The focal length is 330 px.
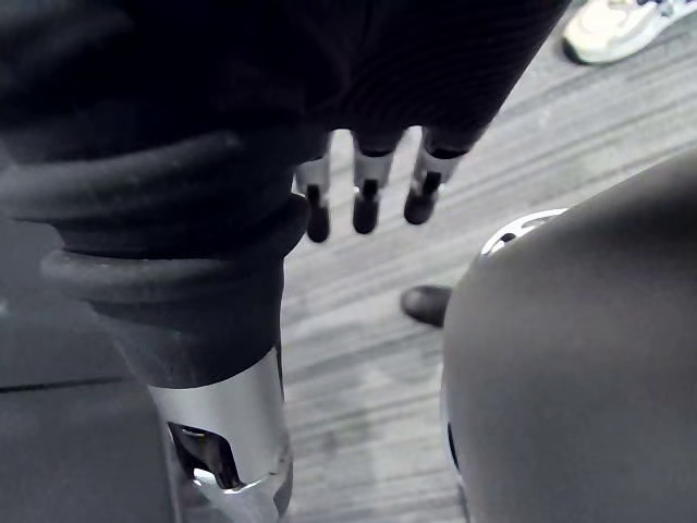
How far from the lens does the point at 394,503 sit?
21.12 inches

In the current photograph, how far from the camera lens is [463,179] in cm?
55.2

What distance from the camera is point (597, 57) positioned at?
0.484m

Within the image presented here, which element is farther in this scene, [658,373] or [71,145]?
[658,373]

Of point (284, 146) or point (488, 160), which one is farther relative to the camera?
point (488, 160)

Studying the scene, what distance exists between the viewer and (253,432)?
2.85 inches

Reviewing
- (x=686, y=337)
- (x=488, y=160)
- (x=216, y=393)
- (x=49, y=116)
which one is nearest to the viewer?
(x=49, y=116)

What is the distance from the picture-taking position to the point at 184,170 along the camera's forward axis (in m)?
0.044

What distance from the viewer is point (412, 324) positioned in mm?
559

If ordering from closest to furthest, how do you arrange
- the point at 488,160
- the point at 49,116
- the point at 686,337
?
the point at 49,116 < the point at 686,337 < the point at 488,160

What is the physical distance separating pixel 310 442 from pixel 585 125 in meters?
0.695

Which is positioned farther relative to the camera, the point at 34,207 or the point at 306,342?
the point at 306,342

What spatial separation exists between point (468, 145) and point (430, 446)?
1.755ft

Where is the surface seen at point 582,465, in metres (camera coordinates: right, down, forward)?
(0.074, 0.058, 0.099)

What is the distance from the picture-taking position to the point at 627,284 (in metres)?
0.101

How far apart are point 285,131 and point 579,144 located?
1.991ft

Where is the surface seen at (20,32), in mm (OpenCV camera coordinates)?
(-32, -24, 31)

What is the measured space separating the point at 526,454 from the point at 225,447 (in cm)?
10.4

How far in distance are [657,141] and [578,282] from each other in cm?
54.2

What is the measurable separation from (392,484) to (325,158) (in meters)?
0.583

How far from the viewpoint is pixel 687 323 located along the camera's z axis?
0.283 feet

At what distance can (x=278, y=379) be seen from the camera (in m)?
0.079

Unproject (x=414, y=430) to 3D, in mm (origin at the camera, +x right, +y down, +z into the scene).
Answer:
(122, 254, 537)
